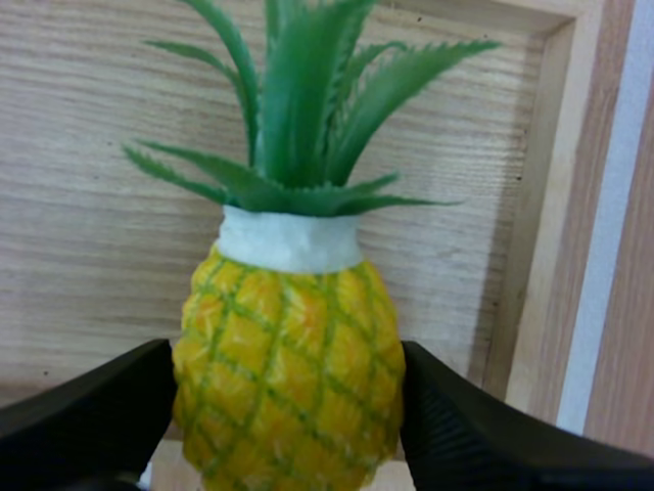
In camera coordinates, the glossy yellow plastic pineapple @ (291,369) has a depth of 8 cm.
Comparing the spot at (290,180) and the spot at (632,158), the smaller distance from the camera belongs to the spot at (290,180).
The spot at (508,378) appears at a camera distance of 13 cm.
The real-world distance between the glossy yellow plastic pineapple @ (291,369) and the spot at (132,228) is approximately 8 cm.
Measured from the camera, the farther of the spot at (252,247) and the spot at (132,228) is the spot at (132,228).
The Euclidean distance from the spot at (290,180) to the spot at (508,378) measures 10 cm.
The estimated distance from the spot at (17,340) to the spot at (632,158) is 23 cm.
